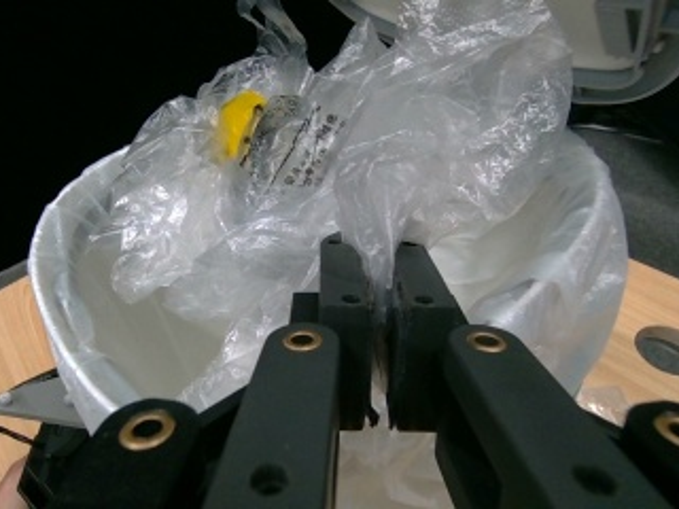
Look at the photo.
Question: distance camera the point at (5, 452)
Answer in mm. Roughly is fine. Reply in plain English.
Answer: The point at (5, 452) lies at roughly 373 mm from the camera.

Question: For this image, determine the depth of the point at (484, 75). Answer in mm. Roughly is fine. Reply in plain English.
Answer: Measured from the camera, the point at (484, 75) is 120 mm away.

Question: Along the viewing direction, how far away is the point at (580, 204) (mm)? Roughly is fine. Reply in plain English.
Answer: Seen from the camera, the point at (580, 204) lies at a depth of 158 mm.

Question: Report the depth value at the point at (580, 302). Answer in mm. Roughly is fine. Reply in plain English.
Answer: The image puts the point at (580, 302) at a depth of 137 mm.

